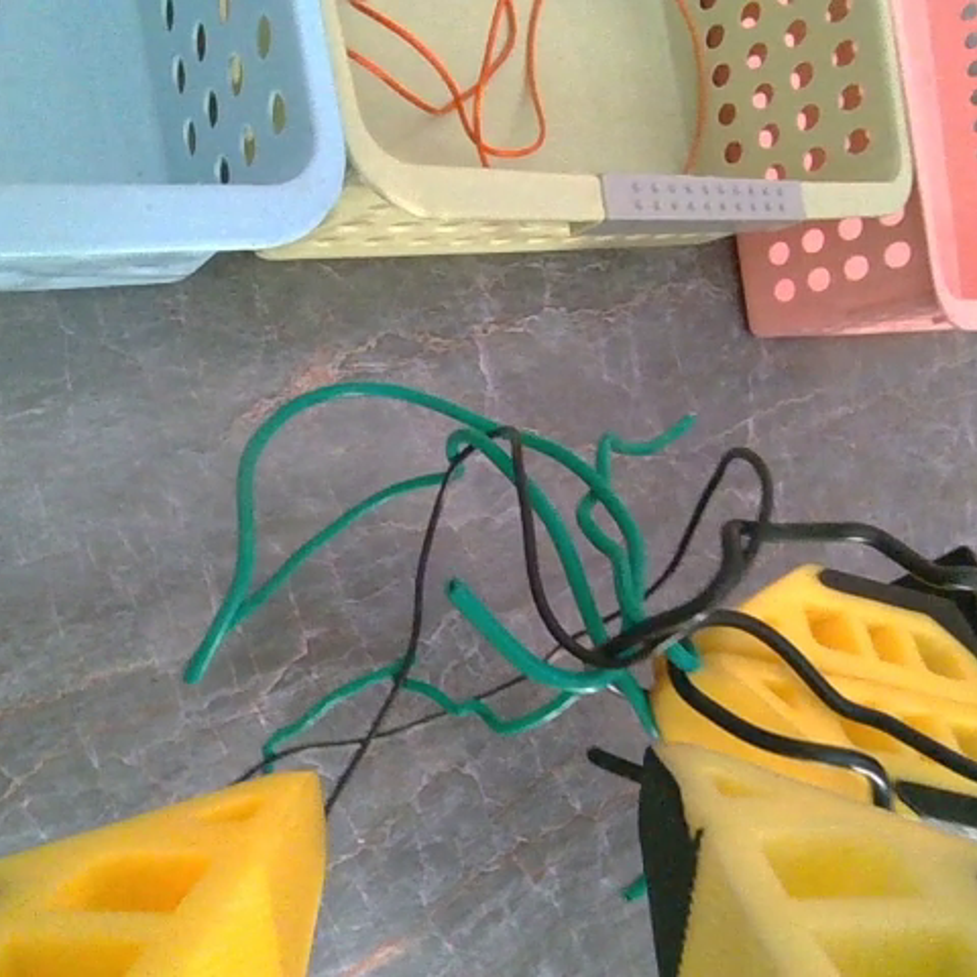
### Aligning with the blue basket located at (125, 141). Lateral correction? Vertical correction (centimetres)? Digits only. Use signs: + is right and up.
-9.0, 6.4

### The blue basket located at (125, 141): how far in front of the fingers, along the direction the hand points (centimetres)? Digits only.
14.8

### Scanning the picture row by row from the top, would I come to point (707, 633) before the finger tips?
yes

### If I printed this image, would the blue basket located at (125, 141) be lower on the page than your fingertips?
no

